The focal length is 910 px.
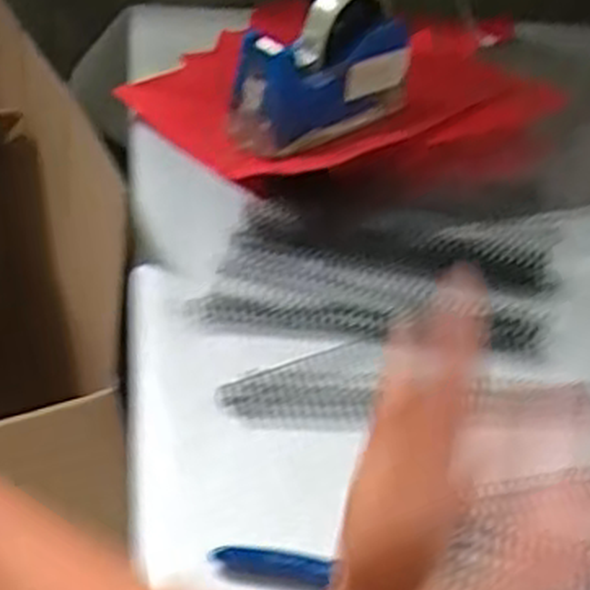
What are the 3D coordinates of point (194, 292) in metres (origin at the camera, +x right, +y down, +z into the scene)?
(-0.064, -0.001, 0.580)

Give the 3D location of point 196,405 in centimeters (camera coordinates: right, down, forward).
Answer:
(-5.6, 6.2, 50.9)

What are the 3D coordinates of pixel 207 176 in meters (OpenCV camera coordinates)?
(-0.067, -0.090, 0.697)

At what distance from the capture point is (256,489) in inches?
19.44

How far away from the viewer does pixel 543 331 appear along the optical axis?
592 millimetres

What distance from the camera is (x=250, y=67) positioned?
2.271ft

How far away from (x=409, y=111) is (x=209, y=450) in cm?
44.1

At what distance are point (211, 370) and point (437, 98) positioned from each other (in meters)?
0.451

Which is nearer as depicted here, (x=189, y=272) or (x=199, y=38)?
(x=189, y=272)

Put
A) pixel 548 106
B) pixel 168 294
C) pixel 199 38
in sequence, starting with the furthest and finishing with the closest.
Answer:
pixel 199 38, pixel 548 106, pixel 168 294

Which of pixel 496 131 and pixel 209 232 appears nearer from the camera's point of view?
pixel 209 232

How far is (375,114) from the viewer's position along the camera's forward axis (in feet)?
2.574

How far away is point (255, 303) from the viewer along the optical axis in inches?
22.78

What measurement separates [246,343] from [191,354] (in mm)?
35

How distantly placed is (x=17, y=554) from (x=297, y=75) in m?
0.513

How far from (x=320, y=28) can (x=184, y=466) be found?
0.383 metres

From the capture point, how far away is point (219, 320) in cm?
56.4

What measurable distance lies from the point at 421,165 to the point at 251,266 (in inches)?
7.76

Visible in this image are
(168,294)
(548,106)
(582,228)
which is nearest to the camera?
(168,294)

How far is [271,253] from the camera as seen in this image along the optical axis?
0.621 m

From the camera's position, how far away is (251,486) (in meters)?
0.493

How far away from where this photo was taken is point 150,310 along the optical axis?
569 mm
